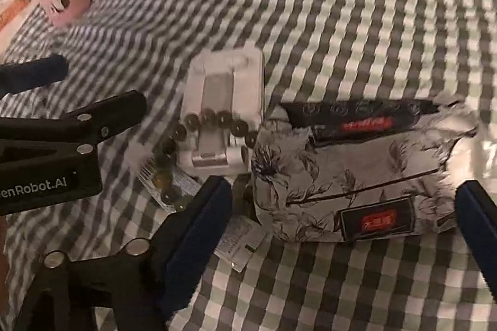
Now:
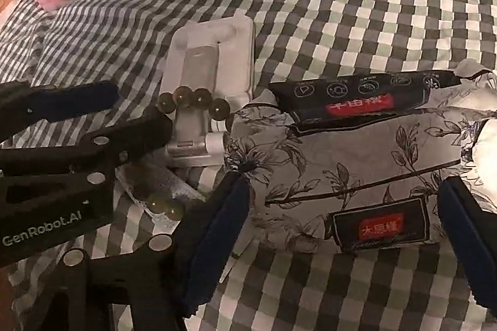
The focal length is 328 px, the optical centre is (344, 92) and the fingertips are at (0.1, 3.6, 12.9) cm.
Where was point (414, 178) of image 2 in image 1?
[403, 183]
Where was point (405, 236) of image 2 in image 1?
[396, 228]
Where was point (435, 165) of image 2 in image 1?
[419, 172]
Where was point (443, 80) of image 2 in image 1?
[424, 107]
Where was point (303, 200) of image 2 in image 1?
[318, 200]
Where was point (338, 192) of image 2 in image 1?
[346, 193]
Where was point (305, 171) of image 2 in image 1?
[318, 177]
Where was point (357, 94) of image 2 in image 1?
[356, 114]
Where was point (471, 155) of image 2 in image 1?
[446, 165]
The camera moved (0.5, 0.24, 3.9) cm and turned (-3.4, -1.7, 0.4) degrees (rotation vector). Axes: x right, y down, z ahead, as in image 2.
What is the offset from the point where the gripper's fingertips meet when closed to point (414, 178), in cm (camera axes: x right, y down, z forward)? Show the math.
Match in image 1: (403, 183)
Lens distortion: small
Corrected for the turn = (403, 183) rotated by (3.4, 1.7, -0.4) degrees = (413, 162)
Parallax in y = 162 − 178 = -16 px
Pixels from centre = 162 − 92 = 70 px
Depth = (focal length × move down − pixels from centre × move ahead) ÷ parallax = (328 × 0.24 − 70 × 3.9) ÷ (-16) = (78.72 − 273) ÷ (-16) = -194.28 ÷ (-16) = 12.1 cm
Right of the camera ≈ 2.7 cm
Down from the camera ≈ 3.3 cm
From the fingertips = (right, down, depth) − fingertips = (2.7, 3.3, 12.1) − (0.1, 3.6, 12.9) = (2.6, -0.3, -0.8) cm
Would closing now pinch that exact spot? maybe
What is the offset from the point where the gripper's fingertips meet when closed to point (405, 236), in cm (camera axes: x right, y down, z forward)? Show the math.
Match in image 1: (396, 228)
Lens distortion: noticeable, but triangulation still works here
Corrected for the turn = (396, 228) rotated by (3.4, 1.7, -0.4) degrees = (406, 206)
Parallax in y = 206 − 236 = -30 px
Pixels from centre = 206 − 92 = 114 px
Depth = (focal length × move down − pixels from centre × move ahead) ÷ parallax = (328 × 0.24 − 114 × 3.9) ÷ (-30) = (78.72 − 444.6) ÷ (-30) = -365.88 ÷ (-30) = 12.2 cm
Right of the camera ≈ 2.5 cm
Down from the camera ≈ 5.8 cm
From the fingertips = (right, down, depth) − fingertips = (2.5, 5.8, 12.2) − (0.1, 3.6, 12.9) = (2.4, 2.2, -0.7) cm
Would closing now pinch that exact spot? no
